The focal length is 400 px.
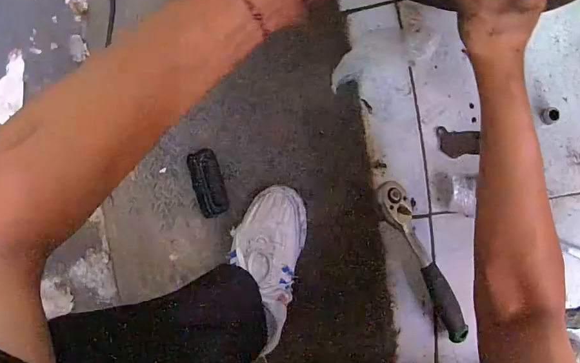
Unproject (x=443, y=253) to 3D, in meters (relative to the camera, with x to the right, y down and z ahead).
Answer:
(0.206, 0.099, 0.503)

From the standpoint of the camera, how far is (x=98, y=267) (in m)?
0.743

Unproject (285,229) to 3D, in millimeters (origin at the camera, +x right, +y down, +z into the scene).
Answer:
(-5, 69, 566)

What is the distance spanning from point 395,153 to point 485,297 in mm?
257

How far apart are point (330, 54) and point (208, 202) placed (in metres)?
0.304

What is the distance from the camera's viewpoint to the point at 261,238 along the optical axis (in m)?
0.566

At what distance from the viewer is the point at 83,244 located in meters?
0.713

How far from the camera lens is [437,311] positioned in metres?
0.509

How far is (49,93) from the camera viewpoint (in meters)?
0.199

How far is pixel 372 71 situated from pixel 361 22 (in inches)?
2.90

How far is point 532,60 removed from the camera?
1.459 feet

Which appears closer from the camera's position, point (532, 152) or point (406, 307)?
point (532, 152)

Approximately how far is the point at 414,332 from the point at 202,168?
1.371ft

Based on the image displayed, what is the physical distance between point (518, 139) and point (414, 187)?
228 millimetres

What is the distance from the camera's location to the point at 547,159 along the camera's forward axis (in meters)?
0.448

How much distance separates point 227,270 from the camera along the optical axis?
461mm

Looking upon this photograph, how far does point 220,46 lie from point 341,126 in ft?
1.166

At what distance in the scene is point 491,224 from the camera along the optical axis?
0.319 meters

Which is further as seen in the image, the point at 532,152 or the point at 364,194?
the point at 364,194

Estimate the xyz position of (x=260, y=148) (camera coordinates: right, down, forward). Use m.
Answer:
(-0.045, -0.050, 0.607)
